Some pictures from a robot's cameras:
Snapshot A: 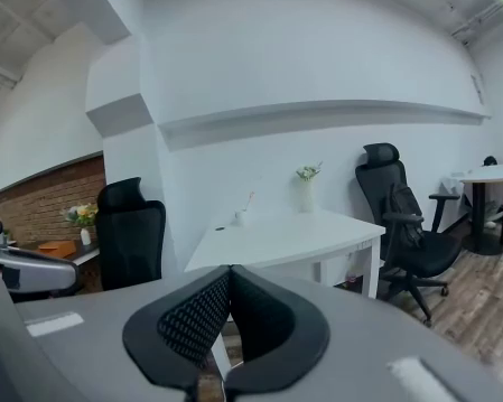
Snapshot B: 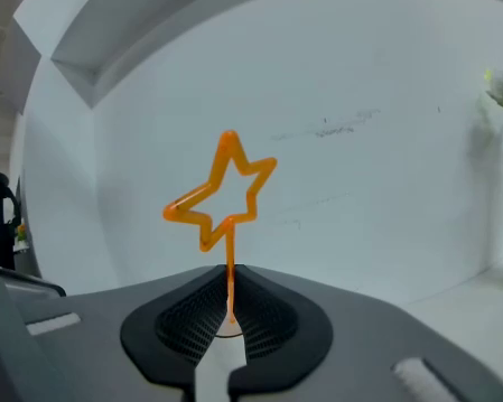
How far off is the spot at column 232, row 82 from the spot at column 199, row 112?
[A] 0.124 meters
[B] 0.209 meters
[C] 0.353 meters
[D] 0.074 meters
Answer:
[D] 0.074 meters
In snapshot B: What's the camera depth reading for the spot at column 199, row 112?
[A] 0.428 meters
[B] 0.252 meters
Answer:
[B] 0.252 meters
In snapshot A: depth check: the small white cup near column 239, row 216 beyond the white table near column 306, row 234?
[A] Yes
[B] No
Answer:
[A] Yes
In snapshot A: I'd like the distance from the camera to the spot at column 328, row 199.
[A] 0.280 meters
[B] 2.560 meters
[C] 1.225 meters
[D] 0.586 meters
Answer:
[C] 1.225 meters
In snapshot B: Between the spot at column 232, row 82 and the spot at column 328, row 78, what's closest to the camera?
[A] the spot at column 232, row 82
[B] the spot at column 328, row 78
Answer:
[B] the spot at column 328, row 78
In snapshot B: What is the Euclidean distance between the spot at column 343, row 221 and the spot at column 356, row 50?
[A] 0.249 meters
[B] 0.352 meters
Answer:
[A] 0.249 meters
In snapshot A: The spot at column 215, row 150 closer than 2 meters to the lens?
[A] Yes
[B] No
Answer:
[A] Yes
